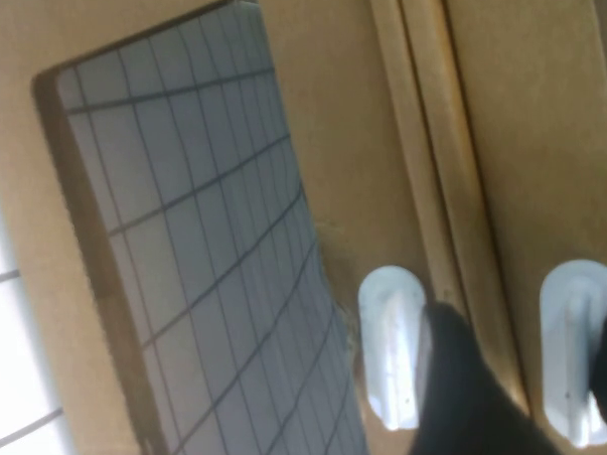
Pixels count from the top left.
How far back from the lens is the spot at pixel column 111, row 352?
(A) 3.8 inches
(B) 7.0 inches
(B) 7.0 inches
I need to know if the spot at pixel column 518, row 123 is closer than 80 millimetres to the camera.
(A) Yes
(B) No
(B) No
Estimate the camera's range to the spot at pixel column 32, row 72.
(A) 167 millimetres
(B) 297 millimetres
(A) 167 millimetres
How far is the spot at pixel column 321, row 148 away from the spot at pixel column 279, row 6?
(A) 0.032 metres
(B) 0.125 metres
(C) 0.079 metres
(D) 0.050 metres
(A) 0.032 metres
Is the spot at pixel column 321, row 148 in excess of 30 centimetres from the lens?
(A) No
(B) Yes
(A) No
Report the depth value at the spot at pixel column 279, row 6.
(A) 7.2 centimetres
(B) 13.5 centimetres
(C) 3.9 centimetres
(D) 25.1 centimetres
(B) 13.5 centimetres
